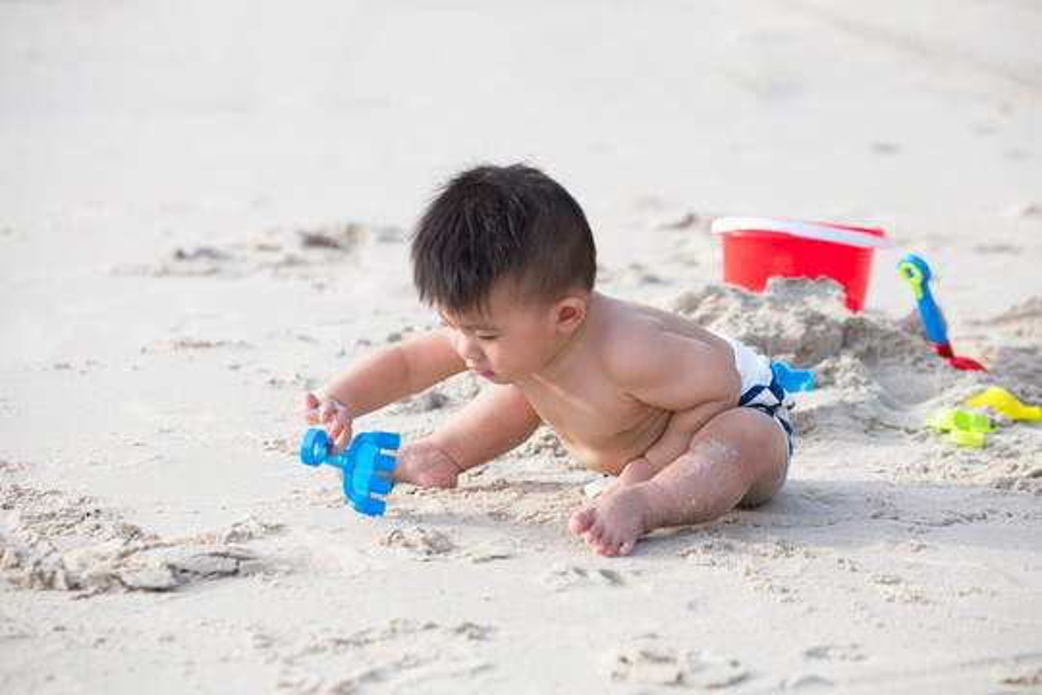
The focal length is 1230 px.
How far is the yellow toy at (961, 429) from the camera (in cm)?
326.0
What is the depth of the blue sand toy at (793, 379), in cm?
346.3
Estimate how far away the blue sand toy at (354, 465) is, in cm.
256.6
